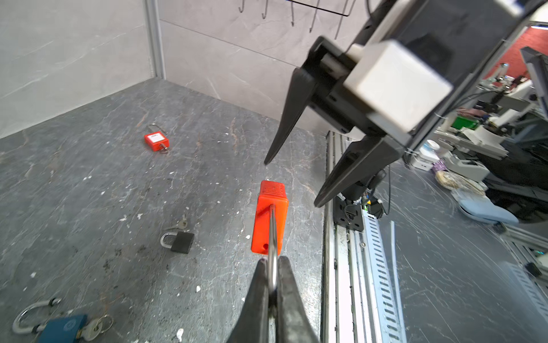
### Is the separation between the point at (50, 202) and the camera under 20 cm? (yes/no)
no

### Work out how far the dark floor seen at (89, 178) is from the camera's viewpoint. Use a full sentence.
The distance from the camera to the dark floor seen at (89, 178) is 38.3 cm.

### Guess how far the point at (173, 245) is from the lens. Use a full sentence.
The depth of the point at (173, 245) is 32.0 cm.

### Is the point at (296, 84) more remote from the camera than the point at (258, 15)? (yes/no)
no

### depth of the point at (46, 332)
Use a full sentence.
The z-distance from the camera to the point at (46, 332) is 22.1 cm.

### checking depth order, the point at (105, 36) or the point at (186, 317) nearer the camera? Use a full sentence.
Between the point at (186, 317) and the point at (105, 36), the nearer to the camera turns out to be the point at (186, 317).

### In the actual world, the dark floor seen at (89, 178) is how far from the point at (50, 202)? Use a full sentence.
The Euclidean distance from the dark floor seen at (89, 178) to the point at (50, 202) measures 6.3 cm.

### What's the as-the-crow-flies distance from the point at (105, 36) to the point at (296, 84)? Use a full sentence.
As the crow flies, the point at (105, 36) to the point at (296, 84) is 72.0 cm.

